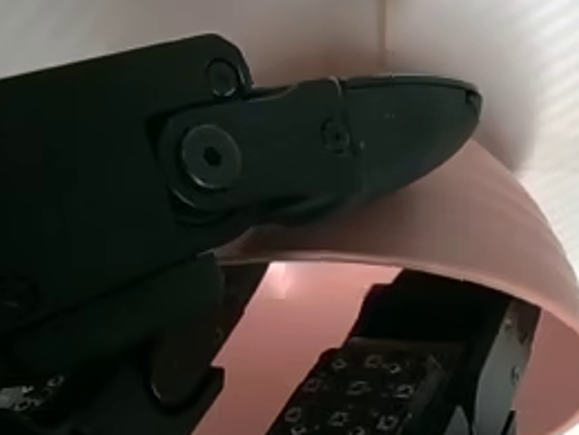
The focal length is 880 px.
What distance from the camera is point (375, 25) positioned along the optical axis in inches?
6.78

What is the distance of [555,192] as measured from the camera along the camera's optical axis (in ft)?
0.714

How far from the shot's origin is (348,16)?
0.171m

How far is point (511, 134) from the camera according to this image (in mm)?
198

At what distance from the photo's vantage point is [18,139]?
0.083 meters

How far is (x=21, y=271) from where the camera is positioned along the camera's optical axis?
82mm

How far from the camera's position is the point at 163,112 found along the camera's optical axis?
3.61 inches

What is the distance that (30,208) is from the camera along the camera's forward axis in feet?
0.273

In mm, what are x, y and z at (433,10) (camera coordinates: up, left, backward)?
(39, -27, -168)

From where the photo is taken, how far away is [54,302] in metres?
0.084

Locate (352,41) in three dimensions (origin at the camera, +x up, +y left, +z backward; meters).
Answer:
(0.034, -0.013, -0.176)

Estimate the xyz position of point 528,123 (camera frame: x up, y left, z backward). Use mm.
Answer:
(21, -54, -195)

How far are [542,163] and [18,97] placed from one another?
0.494ft
